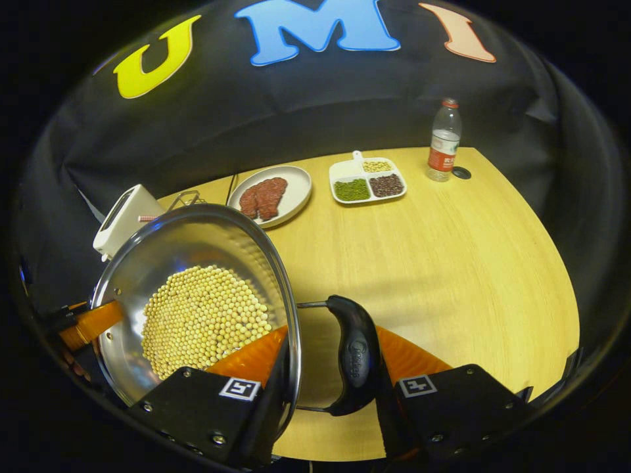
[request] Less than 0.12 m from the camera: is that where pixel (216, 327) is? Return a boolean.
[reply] False
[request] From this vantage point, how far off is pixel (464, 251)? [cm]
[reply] I'd estimate 31.3 cm.
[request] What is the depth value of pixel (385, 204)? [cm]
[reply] Around 41.5 cm.
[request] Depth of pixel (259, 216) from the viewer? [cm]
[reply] Somewhere near 44.3 cm.
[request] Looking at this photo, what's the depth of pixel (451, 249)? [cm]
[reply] The depth is 32.0 cm.
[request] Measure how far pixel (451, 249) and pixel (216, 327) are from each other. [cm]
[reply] About 36.9 cm, straight-line.
